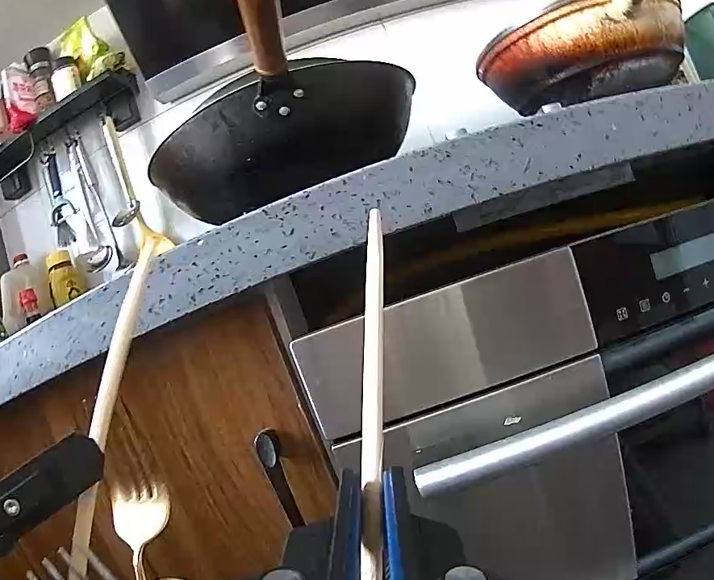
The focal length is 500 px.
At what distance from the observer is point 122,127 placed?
34.66 inches

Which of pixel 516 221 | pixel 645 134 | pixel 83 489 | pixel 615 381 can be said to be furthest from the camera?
pixel 516 221

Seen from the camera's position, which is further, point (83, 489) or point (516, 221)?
point (516, 221)

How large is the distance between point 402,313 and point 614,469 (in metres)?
0.197

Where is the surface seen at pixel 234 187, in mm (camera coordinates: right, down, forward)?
(-134, -115, 529)

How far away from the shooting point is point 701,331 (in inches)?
12.05

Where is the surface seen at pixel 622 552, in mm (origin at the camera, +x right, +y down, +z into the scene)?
(216, 204, 316)

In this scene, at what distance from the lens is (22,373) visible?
1.024ft

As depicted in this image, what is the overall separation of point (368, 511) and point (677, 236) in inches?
12.46

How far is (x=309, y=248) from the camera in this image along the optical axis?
0.960ft

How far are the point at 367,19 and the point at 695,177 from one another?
0.687 metres

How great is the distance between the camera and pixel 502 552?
1.058ft

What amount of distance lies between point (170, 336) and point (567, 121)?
0.983ft

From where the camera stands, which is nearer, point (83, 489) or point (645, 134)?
point (83, 489)

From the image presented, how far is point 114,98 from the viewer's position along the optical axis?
85.7cm

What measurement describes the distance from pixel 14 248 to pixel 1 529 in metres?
1.073

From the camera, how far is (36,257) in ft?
2.998

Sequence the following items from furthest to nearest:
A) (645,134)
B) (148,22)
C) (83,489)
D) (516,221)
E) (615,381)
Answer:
1. (148,22)
2. (516,221)
3. (615,381)
4. (645,134)
5. (83,489)

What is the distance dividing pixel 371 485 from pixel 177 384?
253 mm

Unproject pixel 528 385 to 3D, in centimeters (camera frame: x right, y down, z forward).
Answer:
(11.6, 6.3, 31.7)

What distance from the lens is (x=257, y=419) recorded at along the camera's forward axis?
12.98 inches

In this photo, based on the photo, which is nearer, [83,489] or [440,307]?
[83,489]

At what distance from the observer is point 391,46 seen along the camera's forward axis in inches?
34.19
